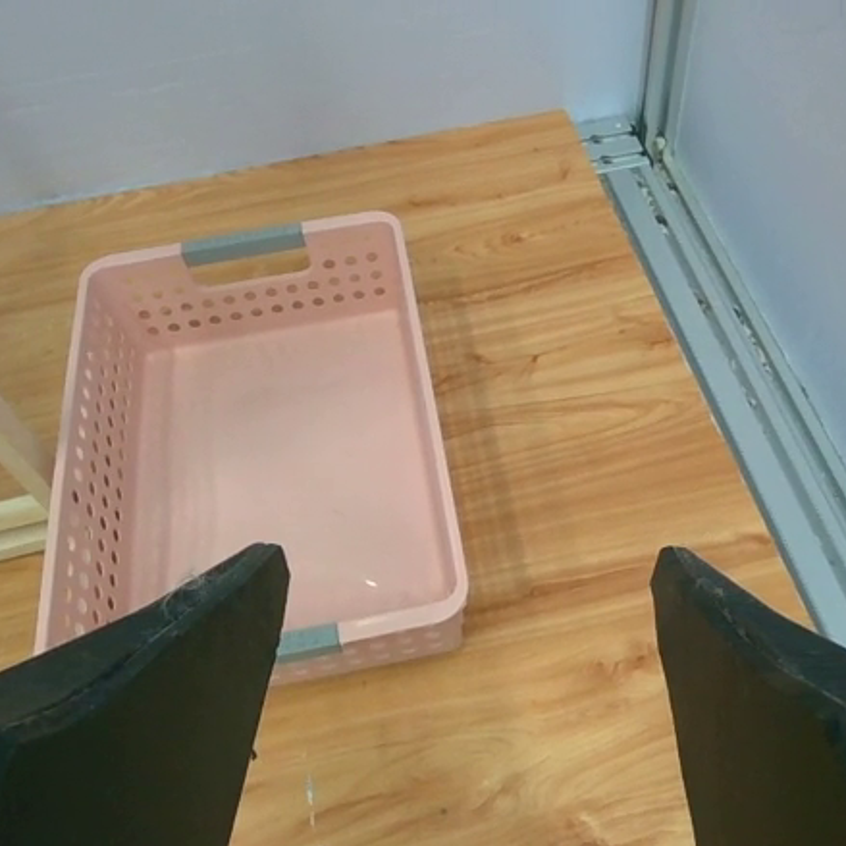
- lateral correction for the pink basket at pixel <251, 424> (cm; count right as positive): -16.4
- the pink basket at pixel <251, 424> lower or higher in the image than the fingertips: higher
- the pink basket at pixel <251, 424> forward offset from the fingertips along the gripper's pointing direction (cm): 29.7
